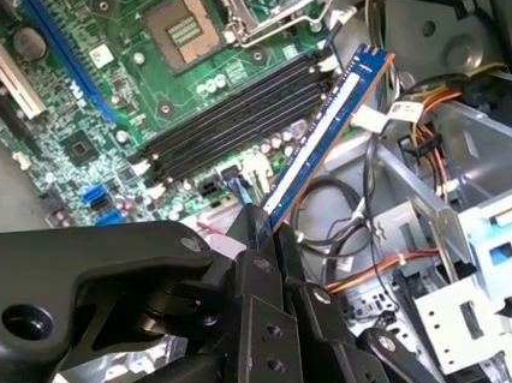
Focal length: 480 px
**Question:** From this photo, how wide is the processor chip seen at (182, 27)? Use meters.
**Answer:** 0.039 m

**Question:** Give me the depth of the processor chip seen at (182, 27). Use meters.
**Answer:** 0.317 m

